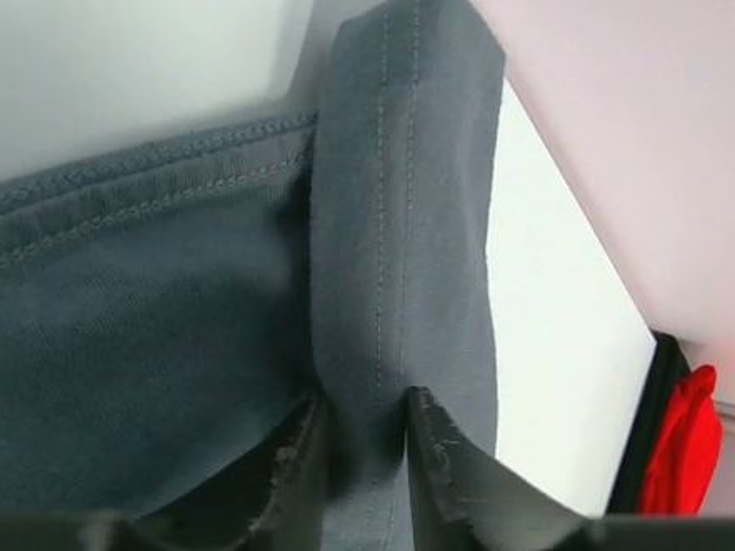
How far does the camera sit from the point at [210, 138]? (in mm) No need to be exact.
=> The camera is 121 millimetres from the point at [210, 138].
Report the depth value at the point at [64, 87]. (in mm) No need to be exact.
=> 103 millimetres.
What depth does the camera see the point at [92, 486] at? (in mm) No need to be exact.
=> 114 millimetres or so.
